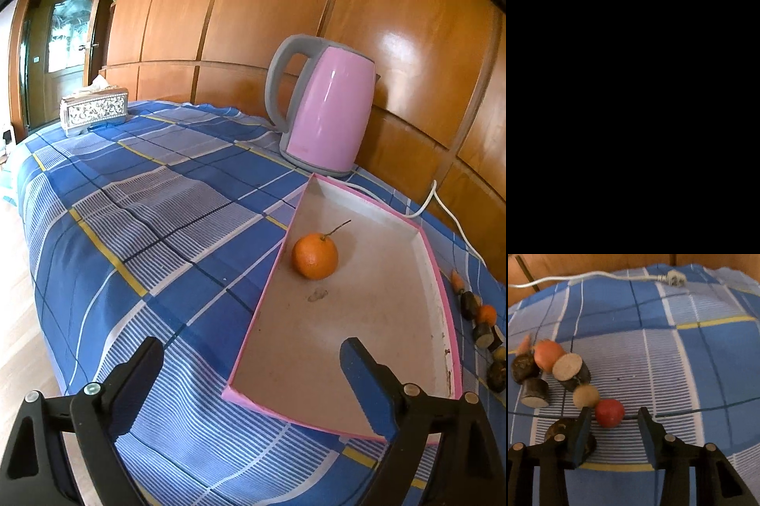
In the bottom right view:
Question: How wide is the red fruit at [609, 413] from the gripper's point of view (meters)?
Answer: approximately 0.024 meters

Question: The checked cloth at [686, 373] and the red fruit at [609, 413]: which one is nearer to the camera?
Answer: the red fruit

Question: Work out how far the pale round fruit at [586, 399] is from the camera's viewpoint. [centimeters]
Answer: approximately 11.7 centimeters

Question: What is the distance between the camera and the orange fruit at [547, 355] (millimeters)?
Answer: approximately 139 millimeters

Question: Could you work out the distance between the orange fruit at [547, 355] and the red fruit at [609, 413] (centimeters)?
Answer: approximately 9.0 centimeters

